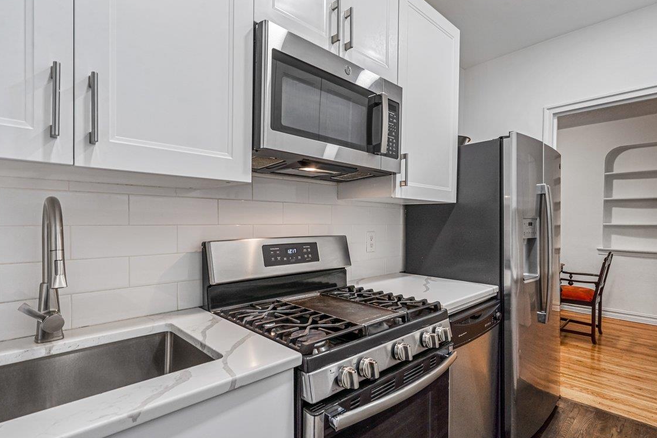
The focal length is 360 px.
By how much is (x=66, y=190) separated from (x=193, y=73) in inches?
21.1

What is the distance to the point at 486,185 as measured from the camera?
76.8 inches

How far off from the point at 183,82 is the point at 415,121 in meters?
1.15

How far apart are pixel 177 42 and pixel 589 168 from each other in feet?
16.9

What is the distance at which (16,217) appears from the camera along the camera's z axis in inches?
40.3

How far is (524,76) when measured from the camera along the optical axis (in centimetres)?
289

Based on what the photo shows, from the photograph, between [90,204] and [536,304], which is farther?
[536,304]

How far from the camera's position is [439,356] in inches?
51.7

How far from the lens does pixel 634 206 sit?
4.26m

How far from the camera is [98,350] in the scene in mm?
1051

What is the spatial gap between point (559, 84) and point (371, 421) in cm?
280

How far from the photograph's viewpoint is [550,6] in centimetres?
234

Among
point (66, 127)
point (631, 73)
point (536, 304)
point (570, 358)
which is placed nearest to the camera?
point (66, 127)

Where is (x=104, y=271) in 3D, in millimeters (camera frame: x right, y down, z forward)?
(-723, 169, 1169)

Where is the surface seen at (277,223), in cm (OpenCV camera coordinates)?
(-23, 2, 165)

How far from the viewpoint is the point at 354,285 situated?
190 centimetres

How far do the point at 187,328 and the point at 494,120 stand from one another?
2.92 metres

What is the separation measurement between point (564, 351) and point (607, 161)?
2.52 m

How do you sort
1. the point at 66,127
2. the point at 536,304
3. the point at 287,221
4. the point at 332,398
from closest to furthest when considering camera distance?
the point at 66,127
the point at 332,398
the point at 287,221
the point at 536,304

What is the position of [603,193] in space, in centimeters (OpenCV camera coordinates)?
(337, -32, 443)

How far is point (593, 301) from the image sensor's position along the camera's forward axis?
3456mm

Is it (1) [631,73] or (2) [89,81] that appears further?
(1) [631,73]

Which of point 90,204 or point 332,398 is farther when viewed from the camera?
point 90,204
